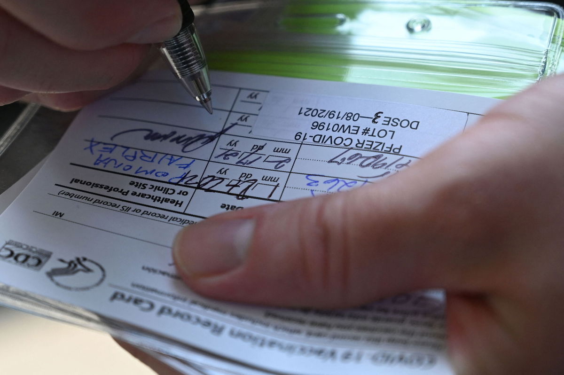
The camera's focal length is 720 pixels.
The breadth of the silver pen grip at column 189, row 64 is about 1 centimeter.
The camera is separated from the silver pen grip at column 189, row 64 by 19 centimeters.
